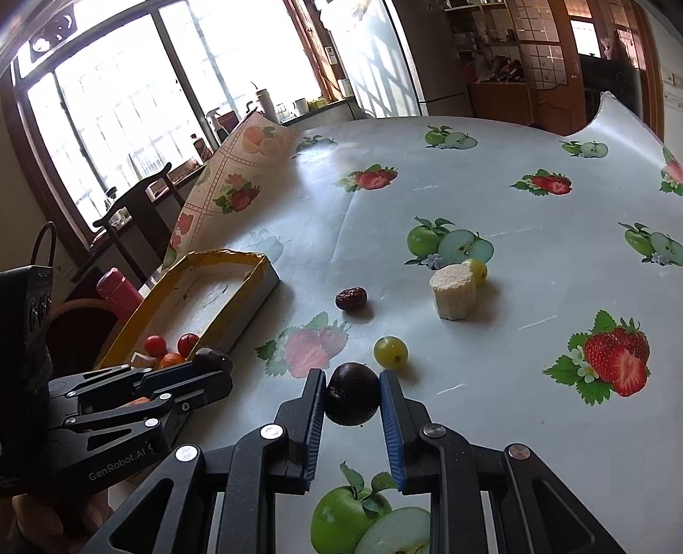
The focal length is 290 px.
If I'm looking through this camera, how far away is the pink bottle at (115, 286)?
41.2 cm.
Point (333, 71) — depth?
152.4 cm.
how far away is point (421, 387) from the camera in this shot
18.1 cm.
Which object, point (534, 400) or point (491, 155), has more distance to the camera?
Point (491, 155).
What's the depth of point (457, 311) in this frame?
21.1 cm.
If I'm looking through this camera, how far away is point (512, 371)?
16.0 cm.
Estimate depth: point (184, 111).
118.2 cm.
